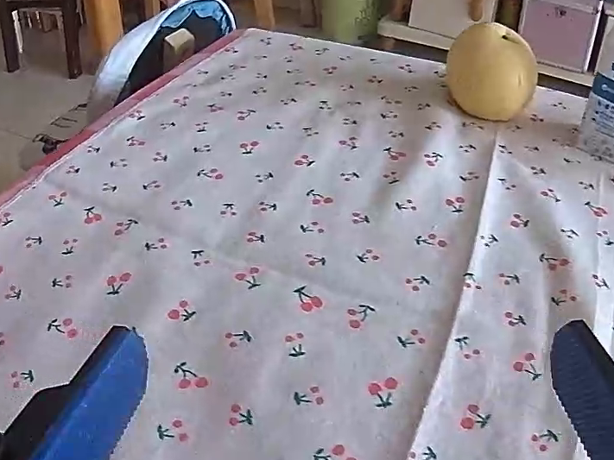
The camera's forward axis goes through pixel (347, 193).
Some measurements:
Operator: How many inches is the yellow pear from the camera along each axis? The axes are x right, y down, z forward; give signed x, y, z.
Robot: 4.3, -3.8, 15.9
